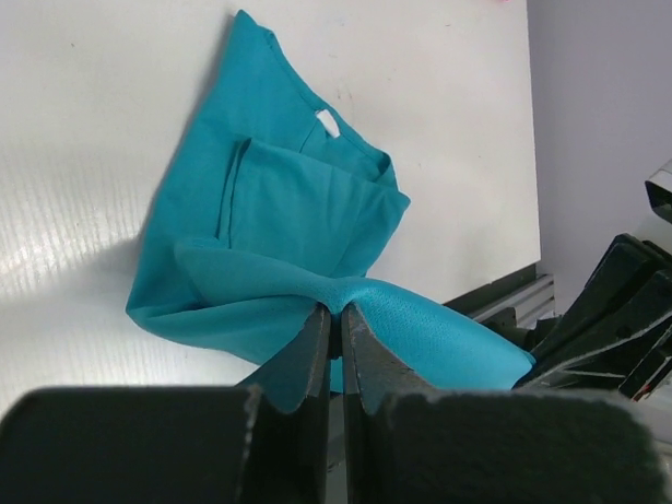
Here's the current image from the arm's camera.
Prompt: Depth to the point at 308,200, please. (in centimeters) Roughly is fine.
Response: 36 cm

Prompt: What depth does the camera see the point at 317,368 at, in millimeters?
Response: 87 mm

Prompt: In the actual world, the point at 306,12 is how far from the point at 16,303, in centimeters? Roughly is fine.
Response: 30 cm

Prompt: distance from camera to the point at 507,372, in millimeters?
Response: 243 mm

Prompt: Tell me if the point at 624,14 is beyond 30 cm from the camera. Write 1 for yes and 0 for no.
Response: 1

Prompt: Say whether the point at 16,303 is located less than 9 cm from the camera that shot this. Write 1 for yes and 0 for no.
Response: 0

